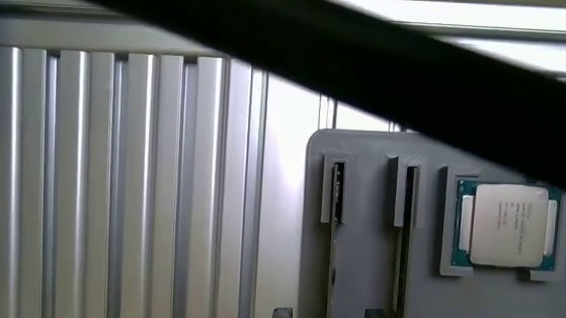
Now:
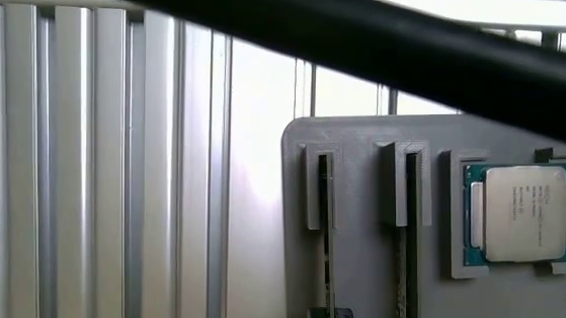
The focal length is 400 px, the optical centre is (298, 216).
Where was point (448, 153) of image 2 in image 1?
[445, 168]
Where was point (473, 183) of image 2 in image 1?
[464, 196]
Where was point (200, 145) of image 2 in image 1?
[240, 152]
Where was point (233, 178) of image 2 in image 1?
[265, 180]
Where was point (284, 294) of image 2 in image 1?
[300, 277]
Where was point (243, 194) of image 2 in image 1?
[272, 194]
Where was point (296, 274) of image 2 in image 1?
[311, 262]
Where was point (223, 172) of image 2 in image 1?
[257, 175]
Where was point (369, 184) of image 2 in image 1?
[376, 192]
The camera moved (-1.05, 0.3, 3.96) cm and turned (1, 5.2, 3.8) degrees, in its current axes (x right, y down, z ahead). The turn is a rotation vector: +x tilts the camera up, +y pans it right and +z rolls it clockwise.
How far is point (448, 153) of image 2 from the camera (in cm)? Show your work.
Match in image 1: (445, 168)
Lens distortion: small
Without the rotation = (445, 168) rotated by (-1, -5.2, -3.8) degrees = (402, 168)
Shift in x = 402 - 448 = -46 px
Pixels from centre = 402 - 298 = 104 px
Depth = (focal length * move right - pixels from centre * move ahead) / shift = (400 * (-1.05) - 104 * 3.96) / (-46) = (-420 - 411.84) / (-46) = -831.84 / (-46) = 18.1 cm
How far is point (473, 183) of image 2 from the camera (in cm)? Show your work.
Match in image 1: (464, 196)
Lens distortion: small
Without the rotation = (464, 196) rotated by (-1, -5.2, -3.8) degrees = (421, 194)
Shift in x = 421 - 473 = -52 px
Pixels from centre = 421 - 298 = 123 px
Depth = (focal length * move right - pixels from centre * move ahead) / shift = (400 * (-1.05) - 123 * 3.96) / (-52) = (-420 - 487.08) / (-52) = -907.08 / (-52) = 17.4 cm
